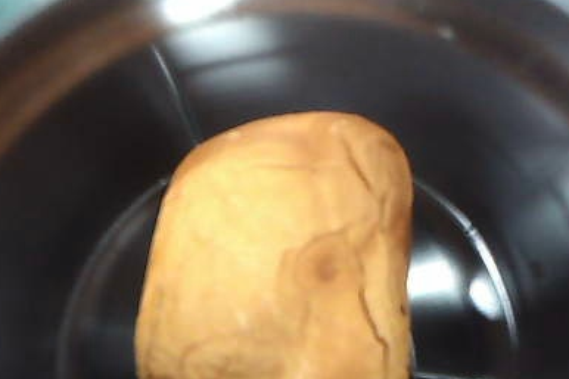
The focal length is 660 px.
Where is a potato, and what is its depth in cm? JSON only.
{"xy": [274, 362], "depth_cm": 9.5}
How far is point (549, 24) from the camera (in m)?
0.117
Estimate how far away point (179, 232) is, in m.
0.105
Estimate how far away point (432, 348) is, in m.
0.169
